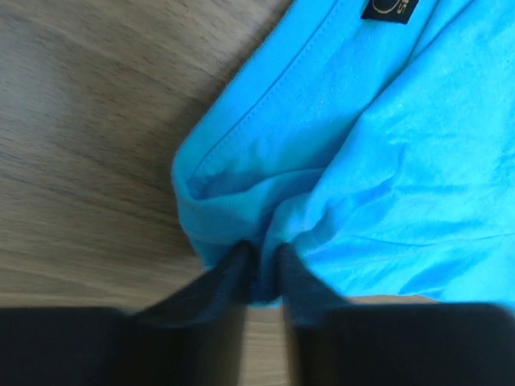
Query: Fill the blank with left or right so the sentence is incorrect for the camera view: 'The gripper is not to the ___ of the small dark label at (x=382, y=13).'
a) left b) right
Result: a)
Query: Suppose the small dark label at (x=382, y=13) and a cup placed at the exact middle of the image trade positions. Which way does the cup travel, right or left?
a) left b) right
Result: b)
